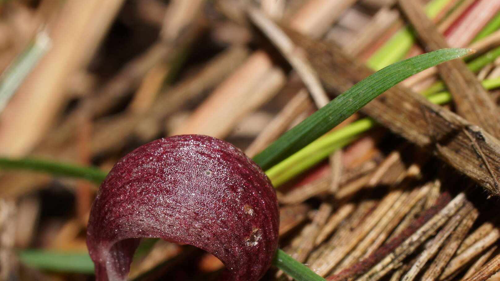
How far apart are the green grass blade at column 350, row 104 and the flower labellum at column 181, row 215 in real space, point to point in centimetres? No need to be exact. 2
